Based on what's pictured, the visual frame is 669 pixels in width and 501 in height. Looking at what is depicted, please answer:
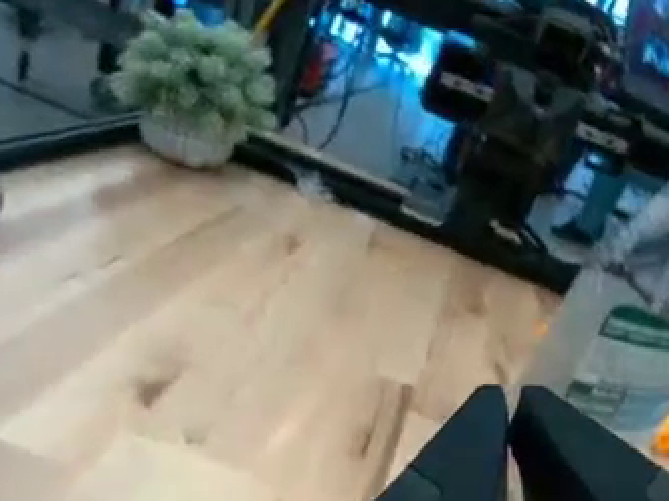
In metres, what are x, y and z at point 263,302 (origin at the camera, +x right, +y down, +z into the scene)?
(-0.050, 0.039, 0.503)

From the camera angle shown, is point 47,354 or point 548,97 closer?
point 47,354

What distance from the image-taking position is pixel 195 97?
25.80 inches

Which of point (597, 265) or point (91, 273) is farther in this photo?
point (91, 273)

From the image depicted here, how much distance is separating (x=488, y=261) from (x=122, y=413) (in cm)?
48.4

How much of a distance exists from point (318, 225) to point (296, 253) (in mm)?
89

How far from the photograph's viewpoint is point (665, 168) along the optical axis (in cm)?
92.4

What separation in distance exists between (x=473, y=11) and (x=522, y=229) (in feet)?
1.355

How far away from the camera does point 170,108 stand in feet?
2.174

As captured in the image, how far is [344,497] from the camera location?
1.098 ft

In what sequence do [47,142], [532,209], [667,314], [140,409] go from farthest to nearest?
[532,209] → [47,142] → [140,409] → [667,314]

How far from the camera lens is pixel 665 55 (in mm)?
1068

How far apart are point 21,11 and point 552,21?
3325 mm

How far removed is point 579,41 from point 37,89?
3.247 metres

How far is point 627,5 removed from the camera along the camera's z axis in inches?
39.04

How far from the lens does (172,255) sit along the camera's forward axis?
528 millimetres

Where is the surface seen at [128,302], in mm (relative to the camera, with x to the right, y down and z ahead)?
(-129, 34, 450)

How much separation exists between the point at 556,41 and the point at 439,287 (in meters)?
0.248

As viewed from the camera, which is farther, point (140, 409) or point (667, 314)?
point (140, 409)

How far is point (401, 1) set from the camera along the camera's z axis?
1.032 m

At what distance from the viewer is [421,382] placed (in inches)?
18.14

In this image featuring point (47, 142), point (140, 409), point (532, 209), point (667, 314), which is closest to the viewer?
point (667, 314)

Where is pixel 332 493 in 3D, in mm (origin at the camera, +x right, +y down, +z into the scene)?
(-1, 126, 336)
